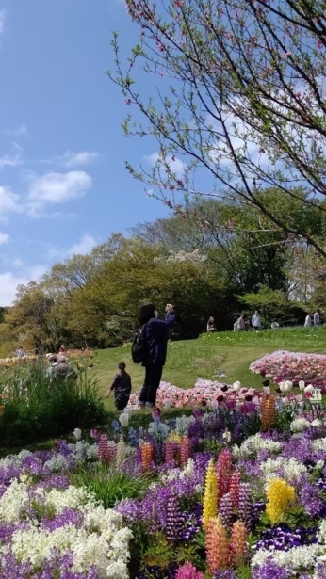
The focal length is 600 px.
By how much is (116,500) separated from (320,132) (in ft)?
10.7

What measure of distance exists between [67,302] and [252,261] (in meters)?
11.9

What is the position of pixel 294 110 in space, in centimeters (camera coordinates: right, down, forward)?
(73, -99, 331)

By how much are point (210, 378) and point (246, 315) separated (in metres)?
20.7

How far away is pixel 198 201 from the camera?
508cm

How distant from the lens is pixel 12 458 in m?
7.02

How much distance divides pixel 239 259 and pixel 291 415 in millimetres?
27607

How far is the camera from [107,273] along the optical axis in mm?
33059

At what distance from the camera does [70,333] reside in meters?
35.2

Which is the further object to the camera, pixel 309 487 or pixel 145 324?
pixel 145 324

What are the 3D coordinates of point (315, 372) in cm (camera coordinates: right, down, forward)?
(329, 179, 1278)

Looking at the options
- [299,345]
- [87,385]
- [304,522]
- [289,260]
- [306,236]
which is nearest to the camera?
[306,236]

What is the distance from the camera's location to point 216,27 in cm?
368

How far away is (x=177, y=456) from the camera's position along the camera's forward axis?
232 inches

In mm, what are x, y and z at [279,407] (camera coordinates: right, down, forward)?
(1479, 1498, 7517)

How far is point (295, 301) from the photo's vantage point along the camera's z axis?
110 feet

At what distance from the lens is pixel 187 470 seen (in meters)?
5.24

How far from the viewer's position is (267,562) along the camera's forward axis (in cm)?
331

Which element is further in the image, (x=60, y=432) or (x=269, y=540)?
(x=60, y=432)

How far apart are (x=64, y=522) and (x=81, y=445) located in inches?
104

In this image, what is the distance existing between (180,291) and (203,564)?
28.4m

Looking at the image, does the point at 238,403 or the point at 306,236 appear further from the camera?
the point at 238,403

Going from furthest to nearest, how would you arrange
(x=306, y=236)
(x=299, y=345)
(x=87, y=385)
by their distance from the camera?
(x=299, y=345) > (x=87, y=385) > (x=306, y=236)
